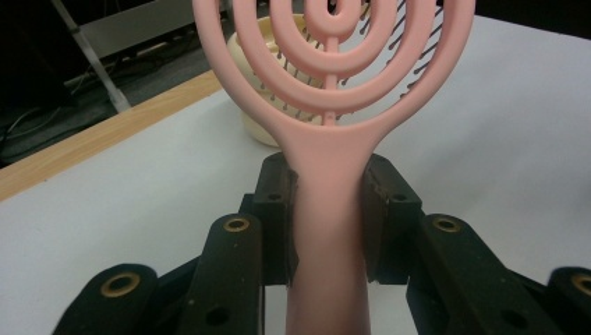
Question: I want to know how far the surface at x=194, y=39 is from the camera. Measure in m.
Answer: 1.998 m

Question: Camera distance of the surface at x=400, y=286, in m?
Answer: 0.204 m

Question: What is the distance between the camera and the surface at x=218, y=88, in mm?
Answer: 426 mm

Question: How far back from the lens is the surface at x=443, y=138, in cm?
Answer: 29.6 cm

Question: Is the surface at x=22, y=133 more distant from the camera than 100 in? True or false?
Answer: false

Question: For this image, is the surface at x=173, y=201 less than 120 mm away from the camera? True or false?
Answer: false

